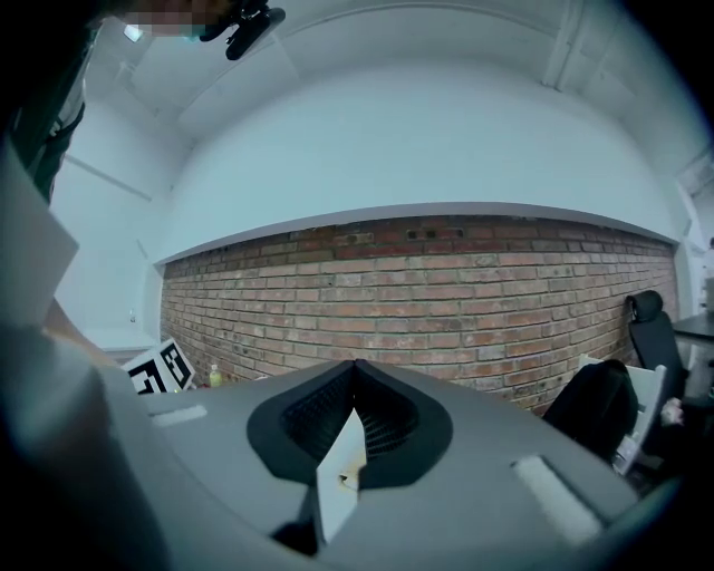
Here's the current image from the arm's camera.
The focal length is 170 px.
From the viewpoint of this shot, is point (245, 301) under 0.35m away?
no

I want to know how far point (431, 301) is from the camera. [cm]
58cm

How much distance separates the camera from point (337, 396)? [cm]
9cm

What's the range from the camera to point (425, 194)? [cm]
51cm

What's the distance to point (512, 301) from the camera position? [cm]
50cm

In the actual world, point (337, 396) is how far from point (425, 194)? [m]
0.60m

